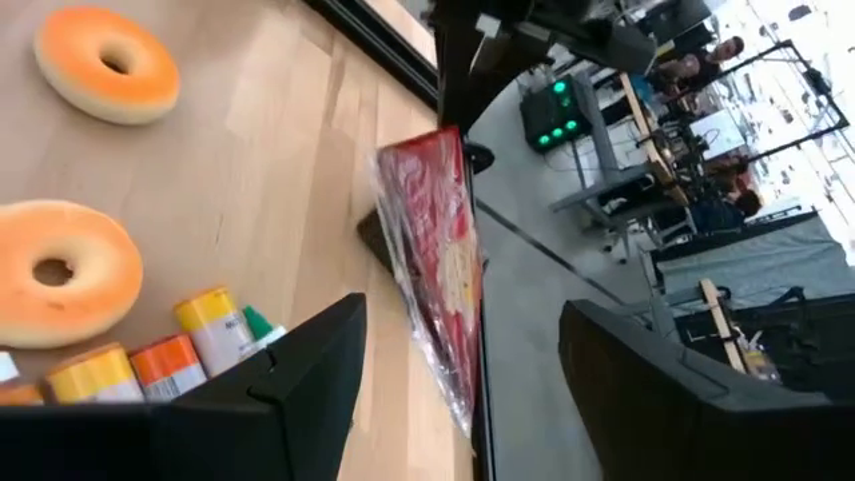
After rotating the frame by 180°, which direction from the orange donut at (108, 67), left or right, would you look to find the green cap at (259, 326)? left
Would the right arm have the shorter reach to the orange donut at (108, 67), if arms stood at the photo's left and right edges? no
The green cap at (259, 326) should sit in the middle of the final image. Adding canvas is not allowed, only trimming: which side, right or left? right
If this image were a map with north pointing up, which of the orange donut at (108, 67) or the green cap at (259, 326) would lie further north? the orange donut
